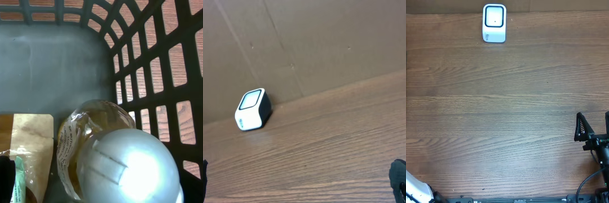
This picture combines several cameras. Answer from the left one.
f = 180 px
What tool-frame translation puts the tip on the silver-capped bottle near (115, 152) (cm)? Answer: It needs 1.2 cm right, 3.2 cm up and 2.5 cm back.
